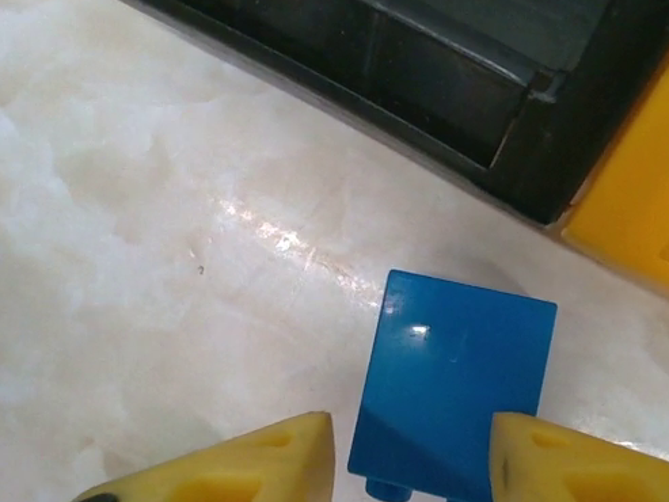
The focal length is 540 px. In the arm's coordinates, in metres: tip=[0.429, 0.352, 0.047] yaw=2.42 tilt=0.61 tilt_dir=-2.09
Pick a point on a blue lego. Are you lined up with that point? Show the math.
Blue lego: pixel (459, 354)
Going straight down, the gripper lands at: (414, 437)
Error right in the picture: about 0.007 m
Error up in the picture: about 0.014 m
Picture right, in the arm's axes = (cos(yaw), sin(yaw)) = (cos(2.42), sin(2.42)) = (-0.751, 0.661)
Picture up, in the arm's axes = (-sin(yaw), cos(yaw)) = (-0.661, -0.751)
Move = error right * picture right + error up * picture up = 0.007 * (-0.751, 0.661) + 0.014 * (-0.661, -0.751) = (-0.015, -0.006) m
Goal = tip + move = (0.429, 0.352) + (-0.015, -0.006) = (0.414, 0.346) m
Length of the move = sqrt((-0.015)^2 + (-0.006)^2) = 0.016 m
Lined up (within 0.02 m)? 0.016 < 0.02, so yes
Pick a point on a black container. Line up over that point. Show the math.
Black container: pixel (330, 7)
Going straight down, the gripper lands at: (414, 437)
Error right in the picture: about -0.014 m
Error up in the picture: about 0.077 m
Picture right, in the arm's axes = (cos(yaw), sin(yaw)) = (cos(2.42), sin(2.42)) = (-0.751, 0.661)
Picture up, in the arm's axes = (-sin(yaw), cos(yaw)) = (-0.661, -0.751)
Move = error right * picture right + error up * picture up = -0.014 * (-0.751, 0.661) + 0.077 * (-0.661, -0.751) = (-0.040, -0.067) m
Goal = tip + move = (0.429, 0.352) + (-0.040, -0.067) = (0.389, 0.285) m
Length of the move = sqrt((-0.040)^2 + (-0.067)^2) = 0.078 m
Lined up already (within 0.02 m)? 0.078 >= 0.02, so no
